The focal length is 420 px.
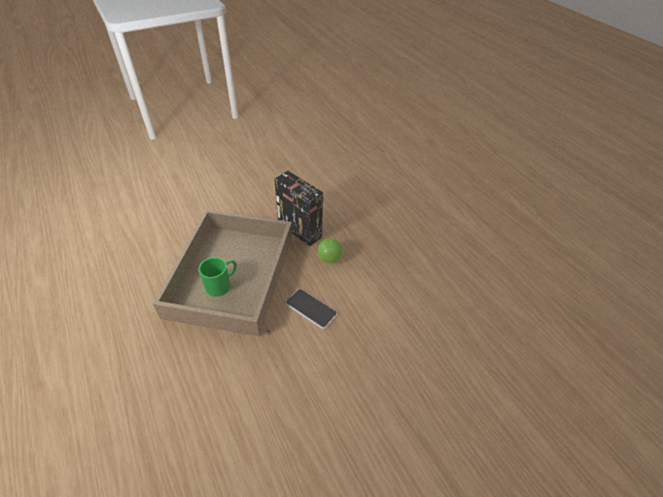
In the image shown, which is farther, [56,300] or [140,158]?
[140,158]

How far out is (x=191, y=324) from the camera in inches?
47.23

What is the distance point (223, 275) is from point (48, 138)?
3.978 ft

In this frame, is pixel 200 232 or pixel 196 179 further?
pixel 196 179

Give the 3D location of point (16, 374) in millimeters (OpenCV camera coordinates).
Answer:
(-829, 332, 1077)

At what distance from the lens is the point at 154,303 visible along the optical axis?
45.51 inches

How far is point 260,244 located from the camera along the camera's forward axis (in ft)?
4.665

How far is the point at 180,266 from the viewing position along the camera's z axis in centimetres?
126.8

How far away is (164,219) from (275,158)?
0.527 meters

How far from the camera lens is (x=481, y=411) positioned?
3.469ft

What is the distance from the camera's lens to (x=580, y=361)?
3.826ft

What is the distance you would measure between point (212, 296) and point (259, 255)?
0.211 m

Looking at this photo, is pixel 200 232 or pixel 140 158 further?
pixel 140 158

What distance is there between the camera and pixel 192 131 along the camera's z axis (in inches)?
73.99

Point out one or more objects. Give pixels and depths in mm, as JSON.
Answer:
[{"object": "phone", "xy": [311, 308], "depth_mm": 1244}, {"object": "mug", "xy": [219, 282], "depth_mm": 1226}, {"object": "box", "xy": [299, 206], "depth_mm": 1334}]

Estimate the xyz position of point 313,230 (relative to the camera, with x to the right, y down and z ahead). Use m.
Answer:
(-0.060, -0.060, 1.386)

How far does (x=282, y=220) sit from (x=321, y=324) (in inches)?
16.83

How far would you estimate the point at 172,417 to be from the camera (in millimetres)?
1017
